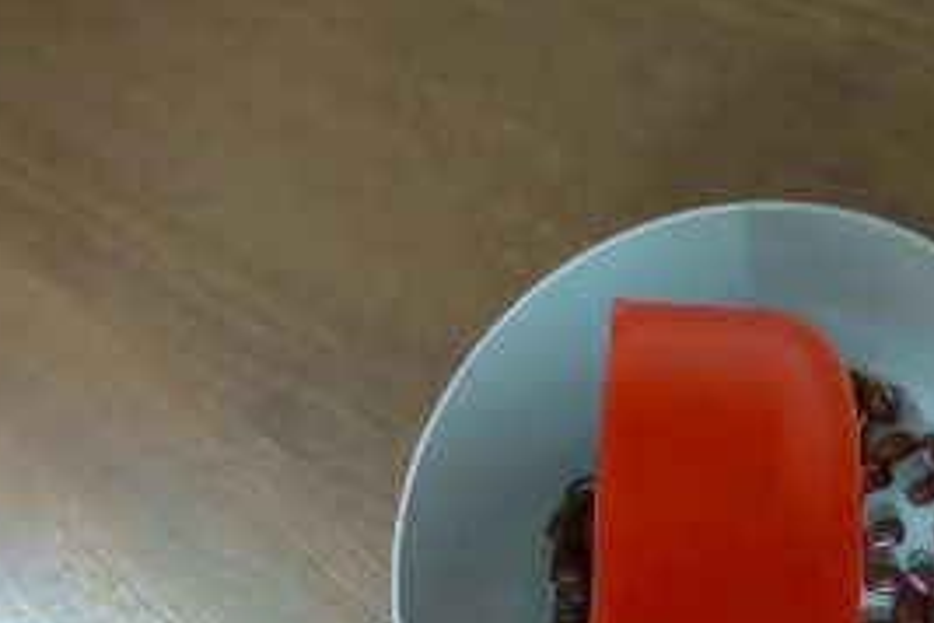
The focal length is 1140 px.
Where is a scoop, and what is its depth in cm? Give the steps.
Location: (729, 502)
Opposite edges: (594, 566), (860, 582)
Apparent size = sqrt((860 - 594)^2 + (582 - 566)^2) = 266 px
Physical size: about 2.4 cm
Depth = focal length * physical size / apparent size = 1140 * 2.4 / 266 = 10.3 cm
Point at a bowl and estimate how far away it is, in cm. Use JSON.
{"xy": [820, 260], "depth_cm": 20.3}
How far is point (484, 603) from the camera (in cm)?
21.8
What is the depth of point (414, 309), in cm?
33.1
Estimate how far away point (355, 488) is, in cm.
32.0
